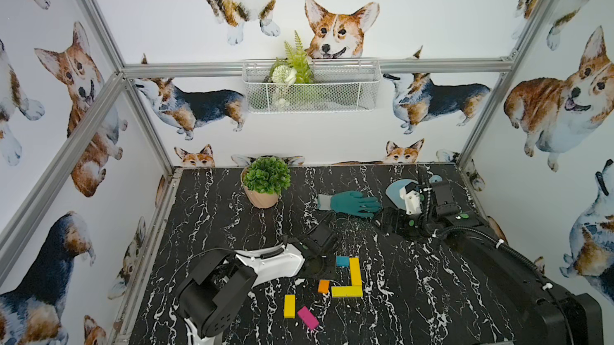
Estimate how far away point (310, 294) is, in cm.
90.3
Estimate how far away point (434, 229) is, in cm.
64.1
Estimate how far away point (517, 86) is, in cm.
97.3
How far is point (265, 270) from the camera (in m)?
0.558
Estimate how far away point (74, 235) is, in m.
0.736
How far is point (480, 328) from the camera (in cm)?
84.5
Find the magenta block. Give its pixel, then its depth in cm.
(307, 316), 86.0 cm
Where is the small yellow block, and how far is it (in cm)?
(289, 300), 88.6 cm
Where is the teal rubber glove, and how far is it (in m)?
(355, 202), 1.114 m
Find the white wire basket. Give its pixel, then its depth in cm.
(337, 85), 86.0 cm
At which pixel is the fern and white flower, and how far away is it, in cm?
(291, 76), 83.1 cm
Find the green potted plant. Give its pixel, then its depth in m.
(263, 179), 0.977 m
